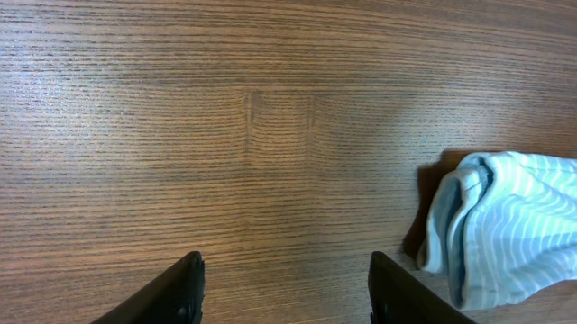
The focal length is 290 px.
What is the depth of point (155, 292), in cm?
6.6
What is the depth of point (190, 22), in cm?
15.1
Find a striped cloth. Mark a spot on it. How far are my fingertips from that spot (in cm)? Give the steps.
Where the fingertips would meet: at (286, 266), depth ≈ 9.5 cm
Striped cloth: at (499, 244), depth ≈ 21.7 cm
Forward = object depth - fingertip depth = 21.7 - 9.5 = 12.2 cm
Right of the fingertips ≈ 15.8 cm
Down from the fingertips ≈ 2.7 cm
Straight-line distance = √(forward² + right² + down²) = √(12.2² + 15.8² + 2.7²) = 20.1 cm
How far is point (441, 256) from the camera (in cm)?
20.0
